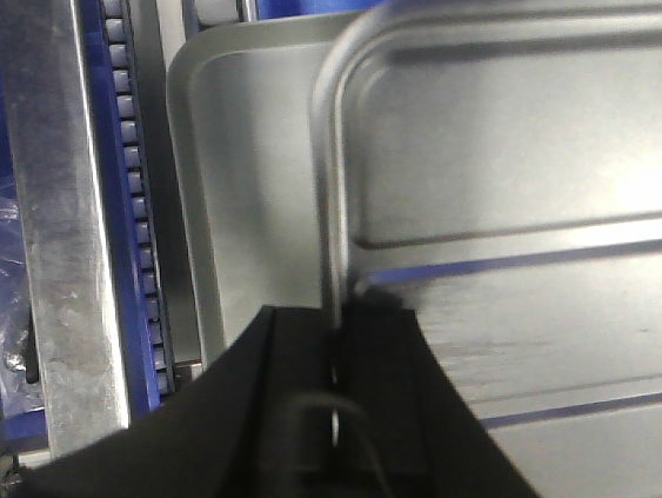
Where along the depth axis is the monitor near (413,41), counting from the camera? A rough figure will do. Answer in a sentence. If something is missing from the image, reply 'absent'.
absent
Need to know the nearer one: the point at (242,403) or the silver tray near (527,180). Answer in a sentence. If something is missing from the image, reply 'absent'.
Weighing the point at (242,403) against the silver tray near (527,180) for camera distance, the nearer is the point at (242,403).
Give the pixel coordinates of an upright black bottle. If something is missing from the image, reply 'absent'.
absent
